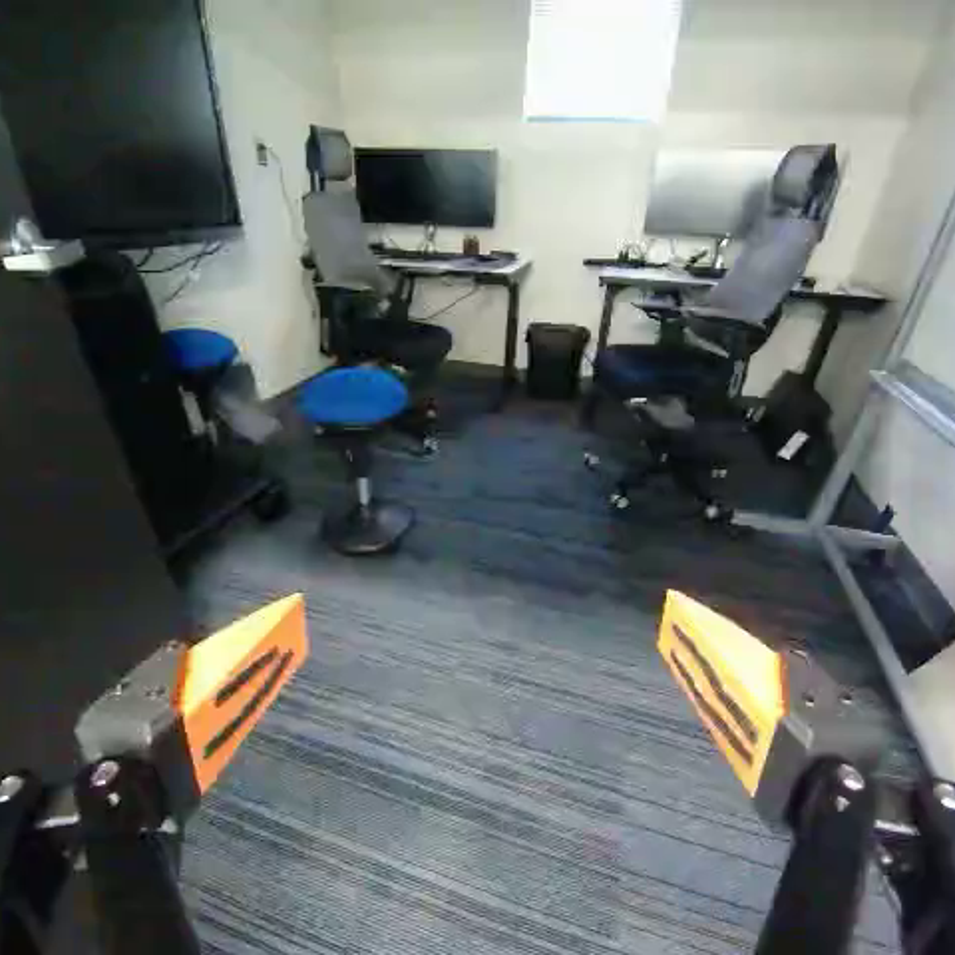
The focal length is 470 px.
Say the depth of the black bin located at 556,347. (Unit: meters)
Around 2.77m.
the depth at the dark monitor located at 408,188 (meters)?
Around 2.62m.
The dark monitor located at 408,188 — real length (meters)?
Around 0.78m.
